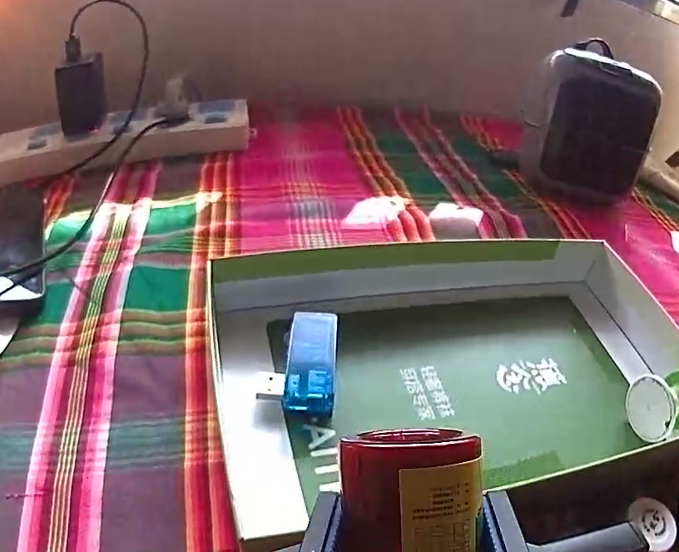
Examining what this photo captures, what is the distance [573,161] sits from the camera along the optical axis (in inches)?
15.89

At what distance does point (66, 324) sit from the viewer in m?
0.255

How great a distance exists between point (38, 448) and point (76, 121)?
316mm

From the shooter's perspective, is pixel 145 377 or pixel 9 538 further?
pixel 145 377

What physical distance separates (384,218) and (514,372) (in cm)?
15.2

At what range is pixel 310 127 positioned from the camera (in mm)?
490

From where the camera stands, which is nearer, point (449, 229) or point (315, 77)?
point (449, 229)

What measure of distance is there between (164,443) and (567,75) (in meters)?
0.388

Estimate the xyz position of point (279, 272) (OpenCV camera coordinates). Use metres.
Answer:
(-0.030, -0.002, 0.259)

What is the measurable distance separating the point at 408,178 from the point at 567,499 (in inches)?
11.66

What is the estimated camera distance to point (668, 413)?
19.8 cm

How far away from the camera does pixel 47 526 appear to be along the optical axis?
165 millimetres

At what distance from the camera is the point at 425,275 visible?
0.281m

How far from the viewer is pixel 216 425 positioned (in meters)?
0.210

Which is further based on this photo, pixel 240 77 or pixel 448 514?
pixel 240 77

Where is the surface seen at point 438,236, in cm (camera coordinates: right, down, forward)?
(6.6, -2.8, 34.5)

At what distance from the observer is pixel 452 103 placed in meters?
0.564

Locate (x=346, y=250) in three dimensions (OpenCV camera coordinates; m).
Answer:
(0.003, -0.013, 0.262)

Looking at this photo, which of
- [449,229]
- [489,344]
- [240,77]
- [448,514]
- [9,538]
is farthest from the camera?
[240,77]

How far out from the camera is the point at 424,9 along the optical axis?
0.496m

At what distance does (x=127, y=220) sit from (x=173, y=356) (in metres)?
0.143

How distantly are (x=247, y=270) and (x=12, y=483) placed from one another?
15.2cm

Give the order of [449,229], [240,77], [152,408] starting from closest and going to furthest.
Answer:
1. [152,408]
2. [449,229]
3. [240,77]
